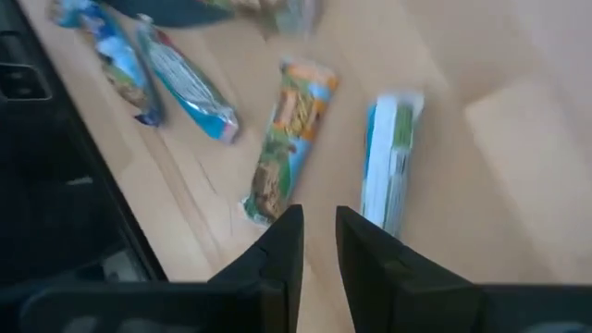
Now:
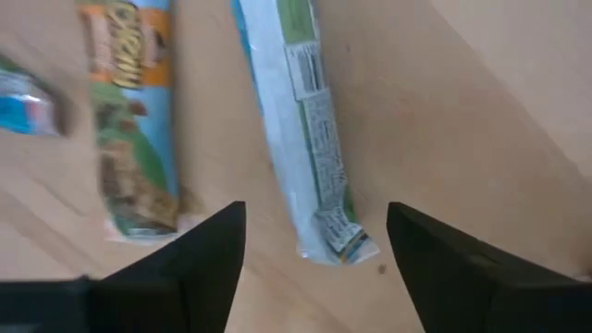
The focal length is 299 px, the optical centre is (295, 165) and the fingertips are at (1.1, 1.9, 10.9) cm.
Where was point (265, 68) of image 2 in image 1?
[376, 155]
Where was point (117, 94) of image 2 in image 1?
[284, 138]
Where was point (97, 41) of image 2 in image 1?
[286, 108]
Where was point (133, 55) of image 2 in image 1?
[302, 120]
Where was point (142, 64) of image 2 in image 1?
[304, 127]
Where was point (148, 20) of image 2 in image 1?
[316, 106]
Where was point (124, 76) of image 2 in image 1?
[292, 129]
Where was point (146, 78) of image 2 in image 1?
[303, 134]
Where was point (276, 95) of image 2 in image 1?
[377, 170]
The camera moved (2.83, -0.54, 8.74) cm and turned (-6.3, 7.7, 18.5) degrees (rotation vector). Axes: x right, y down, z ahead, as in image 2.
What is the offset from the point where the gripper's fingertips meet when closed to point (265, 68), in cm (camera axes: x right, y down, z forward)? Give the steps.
Same point in image 1: (376, 155)
Lens distortion: small
With the camera's turn undone = (376, 155) rotated by (6.3, -7.7, -18.5) degrees = (323, 104)
Shift in x = 323 - 265 = 58 px
Pixels from centre = 323 - 295 = 28 px
Depth = (focal length * move right - pixels from centre * move ahead) / shift = (299 * 2.83 - 28 * 8.74) / 58 = (846.17 - 244.72) / 58 = 601.45 / 58 = 10.4 cm
Right of the camera = (x - centre x) * depth / focal length = (265 - 295) * 10.4 / 299 = -1.0 cm
Down from the camera = (y - centre y) * depth / focal length = (68 - 165) * 10.4 / 299 = -3.4 cm
From the fingertips = (right, down, depth) - fingertips = (-1.0, -3.4, 10.4) - (1.1, 1.9, 10.9) = (-2.1, -5.3, -0.5) cm
Between the fingers? no
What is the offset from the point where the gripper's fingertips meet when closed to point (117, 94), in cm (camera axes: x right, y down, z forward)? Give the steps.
Same point in image 1: (284, 138)
Lens distortion: small
With the camera's turn undone = (284, 138) rotated by (6.3, -7.7, -18.5) degrees = (230, 116)
Shift in x = 230 - 117 = 113 px
Pixels from centre = 230 - 295 = -65 px
Depth = (focal length * move right - pixels from centre * move ahead) / shift = (299 * 2.83 - (-65) * 8.74) / 113 = (846.17 - (-568.1)) / 113 = 1414.27 / 113 = 12.5 cm
Right of the camera = (x - centre x) * depth / focal length = (117 - 295) * 12.5 / 299 = -7.4 cm
Down from the camera = (y - centre y) * depth / focal length = (94 - 165) * 12.5 / 299 = -3.0 cm
From the fingertips = (right, down, depth) - fingertips = (-7.4, -3.0, 12.5) - (1.1, 1.9, 10.9) = (-8.5, -4.9, 1.6) cm
Between the fingers? no
